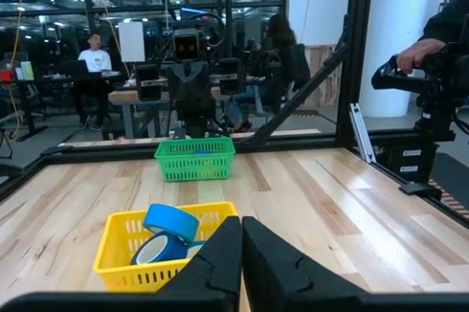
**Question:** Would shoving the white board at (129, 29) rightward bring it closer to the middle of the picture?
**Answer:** yes

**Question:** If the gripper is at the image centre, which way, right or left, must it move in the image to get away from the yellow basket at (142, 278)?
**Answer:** right

